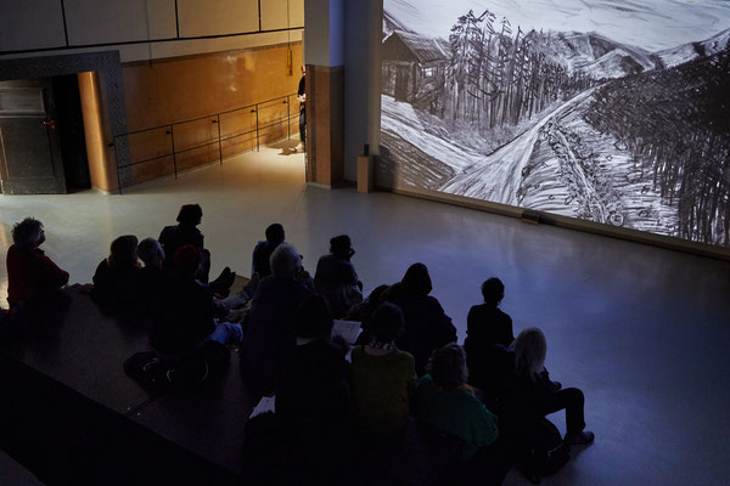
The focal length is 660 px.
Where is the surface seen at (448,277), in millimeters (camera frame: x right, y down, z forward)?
(887, 369, 7070)

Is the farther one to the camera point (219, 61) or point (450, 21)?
point (219, 61)

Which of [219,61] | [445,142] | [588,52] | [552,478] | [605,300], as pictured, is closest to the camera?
[552,478]

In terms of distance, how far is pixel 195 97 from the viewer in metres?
11.2

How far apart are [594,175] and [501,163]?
1.22 m

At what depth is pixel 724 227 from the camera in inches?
297

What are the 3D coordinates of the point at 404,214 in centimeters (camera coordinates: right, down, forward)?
(54, -39, 909)

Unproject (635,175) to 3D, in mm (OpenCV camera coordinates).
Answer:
(3230, -806, 7930)

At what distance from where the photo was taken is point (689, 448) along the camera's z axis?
446 cm

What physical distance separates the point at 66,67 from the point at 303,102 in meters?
4.65

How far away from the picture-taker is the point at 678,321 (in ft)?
20.4

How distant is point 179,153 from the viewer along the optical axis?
36.6ft

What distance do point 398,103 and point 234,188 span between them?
2.83 metres

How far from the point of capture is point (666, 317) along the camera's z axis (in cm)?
629

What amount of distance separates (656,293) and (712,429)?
2332mm

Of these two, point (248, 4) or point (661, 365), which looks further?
point (248, 4)

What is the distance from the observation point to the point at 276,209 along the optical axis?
921 centimetres

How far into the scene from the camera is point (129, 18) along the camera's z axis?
31.6ft

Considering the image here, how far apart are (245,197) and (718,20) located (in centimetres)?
636

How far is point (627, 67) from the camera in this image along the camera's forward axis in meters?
7.63

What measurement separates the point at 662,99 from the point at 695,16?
3.01 ft

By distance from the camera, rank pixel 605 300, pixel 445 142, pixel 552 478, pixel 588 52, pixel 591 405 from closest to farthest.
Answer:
1. pixel 552 478
2. pixel 591 405
3. pixel 605 300
4. pixel 588 52
5. pixel 445 142

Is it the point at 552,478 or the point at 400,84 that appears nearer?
the point at 552,478
